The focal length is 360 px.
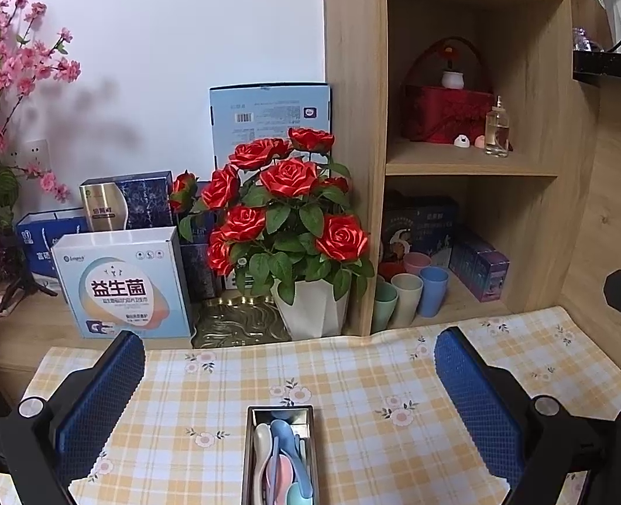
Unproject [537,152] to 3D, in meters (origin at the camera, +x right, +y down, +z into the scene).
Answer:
(0.508, -0.210, 0.665)

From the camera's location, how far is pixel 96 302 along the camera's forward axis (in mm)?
668

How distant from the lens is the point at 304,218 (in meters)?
0.497

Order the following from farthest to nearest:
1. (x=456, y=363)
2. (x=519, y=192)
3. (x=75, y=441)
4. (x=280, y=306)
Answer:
(x=519, y=192) → (x=280, y=306) → (x=456, y=363) → (x=75, y=441)

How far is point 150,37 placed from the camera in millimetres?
699

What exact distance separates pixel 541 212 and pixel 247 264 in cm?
63.3

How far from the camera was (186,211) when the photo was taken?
627 mm

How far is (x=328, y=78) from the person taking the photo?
77.9cm

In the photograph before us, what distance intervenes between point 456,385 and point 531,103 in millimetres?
798

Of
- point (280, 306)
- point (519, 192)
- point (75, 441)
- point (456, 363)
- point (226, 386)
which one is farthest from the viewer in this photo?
point (519, 192)

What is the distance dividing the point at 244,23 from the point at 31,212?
80.0 centimetres

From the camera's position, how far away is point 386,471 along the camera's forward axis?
443 millimetres

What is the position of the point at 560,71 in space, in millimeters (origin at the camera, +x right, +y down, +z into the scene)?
(520, -354, 535)

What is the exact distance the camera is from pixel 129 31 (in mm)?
679

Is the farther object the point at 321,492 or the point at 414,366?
the point at 414,366

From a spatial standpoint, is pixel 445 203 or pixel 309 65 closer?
pixel 309 65

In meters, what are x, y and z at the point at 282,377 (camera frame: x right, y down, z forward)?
(-0.048, 0.224, 0.618)

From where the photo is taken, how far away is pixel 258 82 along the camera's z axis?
80.1cm

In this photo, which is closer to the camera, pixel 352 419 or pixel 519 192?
pixel 352 419

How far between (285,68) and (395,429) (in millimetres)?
799

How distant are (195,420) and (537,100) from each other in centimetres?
91.3

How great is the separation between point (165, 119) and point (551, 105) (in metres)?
0.898

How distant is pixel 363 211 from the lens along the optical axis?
0.626 m
